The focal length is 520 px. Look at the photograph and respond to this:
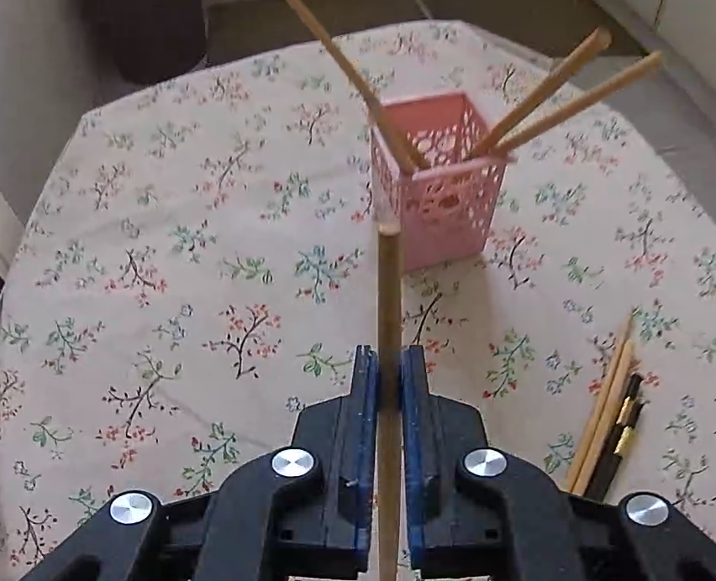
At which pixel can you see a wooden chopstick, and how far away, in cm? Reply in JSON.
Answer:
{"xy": [390, 359], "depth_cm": 12.5}

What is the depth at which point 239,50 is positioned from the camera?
3.199 ft

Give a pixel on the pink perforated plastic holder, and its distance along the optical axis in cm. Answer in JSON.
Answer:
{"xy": [442, 200], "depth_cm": 28.5}

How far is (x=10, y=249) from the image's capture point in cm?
40.2

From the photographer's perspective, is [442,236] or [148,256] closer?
[442,236]

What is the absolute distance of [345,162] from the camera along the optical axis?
411 millimetres

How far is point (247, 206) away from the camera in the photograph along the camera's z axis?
38.9cm

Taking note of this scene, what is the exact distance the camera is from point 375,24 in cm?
101.3

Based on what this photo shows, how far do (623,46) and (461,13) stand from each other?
385mm

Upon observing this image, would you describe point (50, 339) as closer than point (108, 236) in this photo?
Yes

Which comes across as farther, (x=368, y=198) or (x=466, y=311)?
(x=368, y=198)

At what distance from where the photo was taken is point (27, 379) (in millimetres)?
311

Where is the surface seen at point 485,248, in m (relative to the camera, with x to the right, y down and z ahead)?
(0.090, -0.029, 0.359)

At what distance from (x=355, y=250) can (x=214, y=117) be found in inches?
7.89

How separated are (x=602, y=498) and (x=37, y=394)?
365 millimetres

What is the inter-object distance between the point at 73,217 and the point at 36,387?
0.515ft

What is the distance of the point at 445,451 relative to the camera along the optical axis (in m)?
0.09

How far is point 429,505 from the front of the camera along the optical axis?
0.244 feet

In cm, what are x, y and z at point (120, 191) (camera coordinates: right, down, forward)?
(-20.5, -8.1, 40.6)
